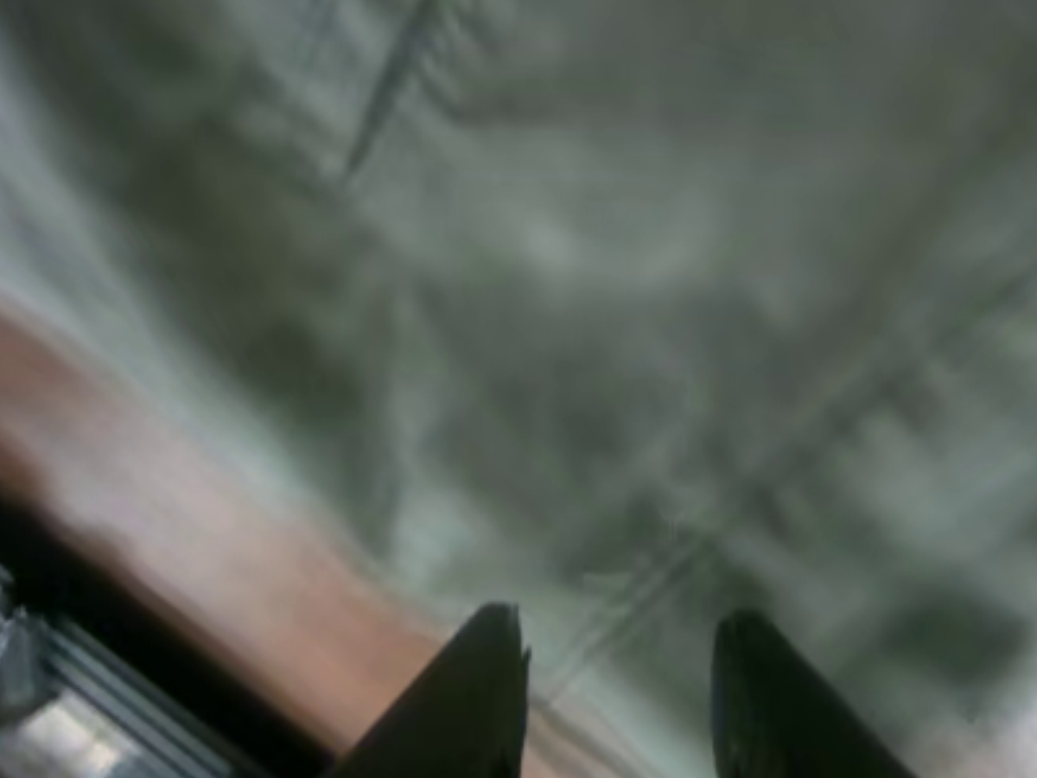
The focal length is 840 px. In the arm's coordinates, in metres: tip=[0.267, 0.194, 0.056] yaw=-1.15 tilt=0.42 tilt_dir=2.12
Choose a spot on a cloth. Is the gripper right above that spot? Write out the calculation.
Cloth: pixel (696, 229)
Where the gripper would land: (776, 366)
Offset right in the image ≈ -0.017 m
Offset up in the image ≈ 0.024 m
Image right, in the arm's axes = (cos(yaw), sin(yaw)) = (cos(-1.15), sin(-1.15)) = (0.408, -0.913)
Image up, in the arm's axes = (-sin(yaw), cos(yaw)) = (0.913, 0.408)
Move = offset right × image right + offset up × image up = -0.017 × (0.408, -0.913) + 0.024 × (0.913, 0.408) = (0.015, 0.025) m
Goal = tip + move = (0.267, 0.194) + (0.015, 0.025) = (0.282, 0.219) m
Length of the move = √(0.015² + 0.025²) = 0.029 m
Lined up (within 0.02 m)? 0.029 ≥ 0.02, so no
